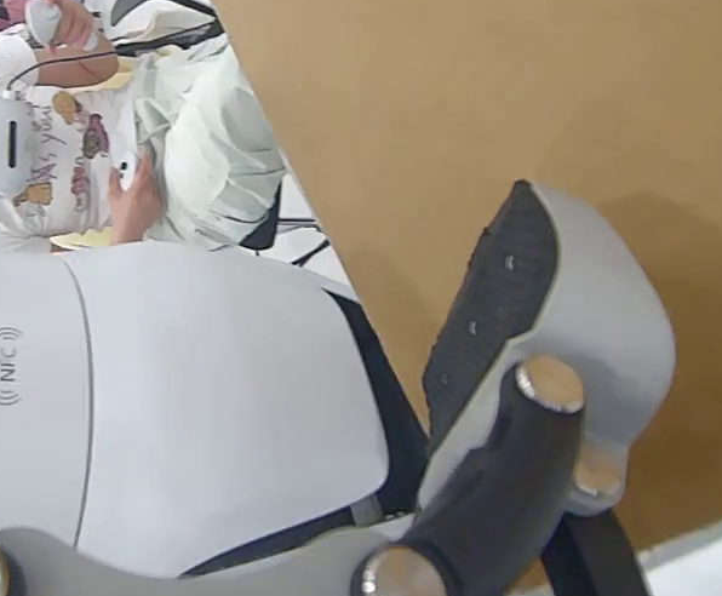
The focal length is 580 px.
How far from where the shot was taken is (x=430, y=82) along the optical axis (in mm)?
176

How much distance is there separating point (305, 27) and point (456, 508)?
190 millimetres

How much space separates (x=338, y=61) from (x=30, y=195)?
34.67 inches

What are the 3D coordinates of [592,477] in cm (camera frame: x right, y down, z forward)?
(2.8, 2.3, 8.5)

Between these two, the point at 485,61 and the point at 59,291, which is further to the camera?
the point at 59,291

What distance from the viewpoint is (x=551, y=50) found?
150mm

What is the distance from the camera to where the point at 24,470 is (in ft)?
0.804

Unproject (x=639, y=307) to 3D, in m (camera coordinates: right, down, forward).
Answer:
(0.037, 0.001, 0.089)

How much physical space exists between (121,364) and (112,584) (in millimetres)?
245

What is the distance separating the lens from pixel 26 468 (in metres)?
0.246

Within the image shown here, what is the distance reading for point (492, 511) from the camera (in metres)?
0.072

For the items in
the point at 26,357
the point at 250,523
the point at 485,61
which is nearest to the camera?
the point at 485,61

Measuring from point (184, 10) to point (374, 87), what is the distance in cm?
98.1

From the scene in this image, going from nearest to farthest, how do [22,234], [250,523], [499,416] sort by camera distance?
[499,416] < [250,523] < [22,234]

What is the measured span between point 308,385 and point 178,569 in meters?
0.119

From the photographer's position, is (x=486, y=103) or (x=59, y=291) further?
(x=59, y=291)

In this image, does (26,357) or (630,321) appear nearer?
(630,321)

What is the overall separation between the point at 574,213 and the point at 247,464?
0.857 ft

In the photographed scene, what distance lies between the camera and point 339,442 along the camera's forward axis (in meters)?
0.365

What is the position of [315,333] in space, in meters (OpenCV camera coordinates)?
(-0.032, 0.023, 0.383)

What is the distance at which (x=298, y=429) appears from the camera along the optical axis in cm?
34.4

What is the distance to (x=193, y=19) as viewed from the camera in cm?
99.7

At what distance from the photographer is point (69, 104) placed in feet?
3.037
